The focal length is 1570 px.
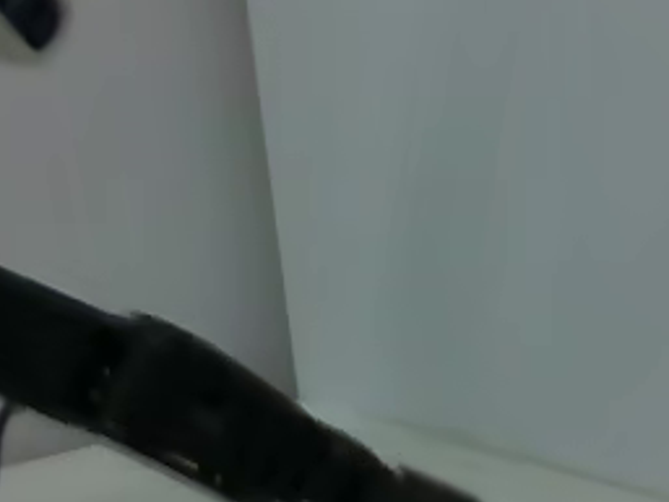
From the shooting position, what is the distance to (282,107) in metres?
0.906

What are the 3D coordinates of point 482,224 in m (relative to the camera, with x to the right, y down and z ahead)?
(0.071, -0.013, 0.758)

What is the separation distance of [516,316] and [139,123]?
271 mm

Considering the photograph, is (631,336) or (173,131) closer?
(631,336)

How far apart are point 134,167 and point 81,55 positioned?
6.9cm

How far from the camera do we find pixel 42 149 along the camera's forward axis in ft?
2.860

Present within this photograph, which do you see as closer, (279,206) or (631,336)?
(631,336)

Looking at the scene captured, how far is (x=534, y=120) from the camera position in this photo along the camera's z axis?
0.711m

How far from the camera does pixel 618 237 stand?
0.676m

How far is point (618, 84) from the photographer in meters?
0.659

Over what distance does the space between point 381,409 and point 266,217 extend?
150 millimetres

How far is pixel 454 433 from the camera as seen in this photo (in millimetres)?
814

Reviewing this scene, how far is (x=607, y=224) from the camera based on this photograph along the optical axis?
0.680m

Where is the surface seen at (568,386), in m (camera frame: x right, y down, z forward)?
(0.108, 0.062, 0.723)

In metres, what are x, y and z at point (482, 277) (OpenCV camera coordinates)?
(0.072, 0.013, 0.766)

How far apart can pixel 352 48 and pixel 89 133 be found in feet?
0.529

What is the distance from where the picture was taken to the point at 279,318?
968mm

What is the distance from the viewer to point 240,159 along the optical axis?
0.943 m

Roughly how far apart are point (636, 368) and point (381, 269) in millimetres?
200

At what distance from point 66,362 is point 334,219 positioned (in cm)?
55.9
